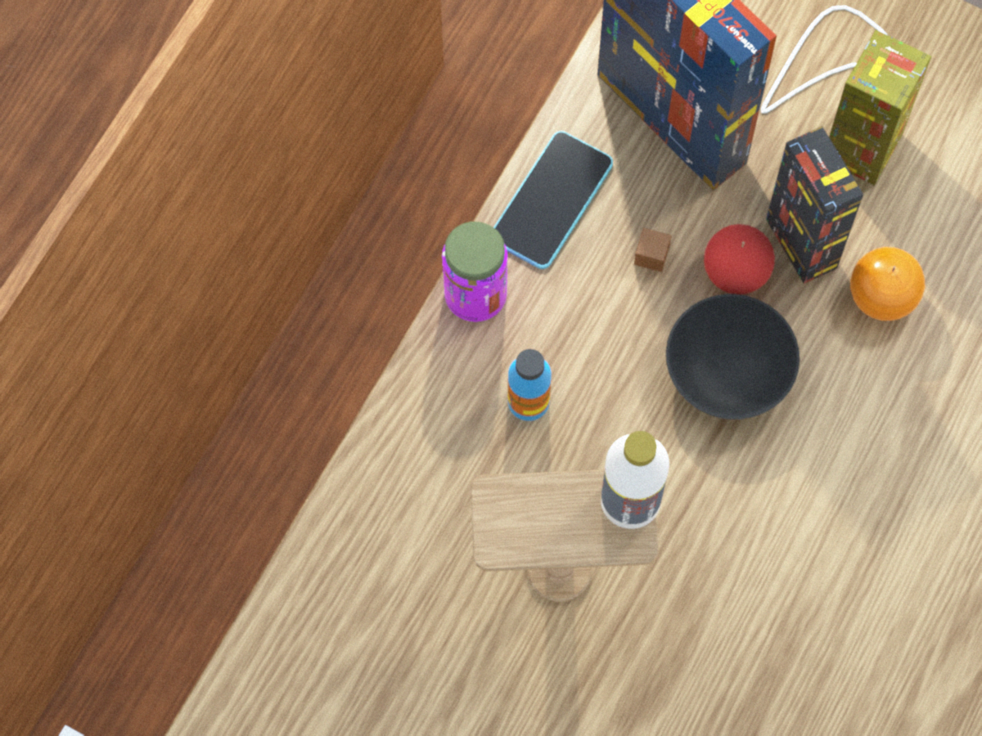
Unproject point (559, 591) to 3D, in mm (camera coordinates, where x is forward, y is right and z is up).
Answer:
(2401, 71, -234)

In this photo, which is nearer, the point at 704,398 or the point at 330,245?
the point at 704,398

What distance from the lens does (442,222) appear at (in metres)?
3.46

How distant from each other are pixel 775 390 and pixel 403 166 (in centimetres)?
116.0

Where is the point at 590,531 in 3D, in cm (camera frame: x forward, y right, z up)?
(222.9, 9.7, -15.9)

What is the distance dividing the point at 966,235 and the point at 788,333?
251mm

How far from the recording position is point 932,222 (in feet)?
8.39

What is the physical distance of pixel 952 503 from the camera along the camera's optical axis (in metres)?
2.44

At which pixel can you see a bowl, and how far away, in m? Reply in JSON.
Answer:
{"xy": [732, 356], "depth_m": 2.496}

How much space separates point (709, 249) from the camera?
2487mm

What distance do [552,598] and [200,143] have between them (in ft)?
2.34

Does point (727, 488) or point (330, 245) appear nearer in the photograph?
point (727, 488)

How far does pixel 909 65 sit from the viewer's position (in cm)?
241.4

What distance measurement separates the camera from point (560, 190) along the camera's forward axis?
2562mm

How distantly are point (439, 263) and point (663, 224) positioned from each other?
91.7 cm

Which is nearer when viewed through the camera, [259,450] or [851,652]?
[851,652]

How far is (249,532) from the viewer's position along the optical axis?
3287 mm

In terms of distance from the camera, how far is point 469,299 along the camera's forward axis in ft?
8.04
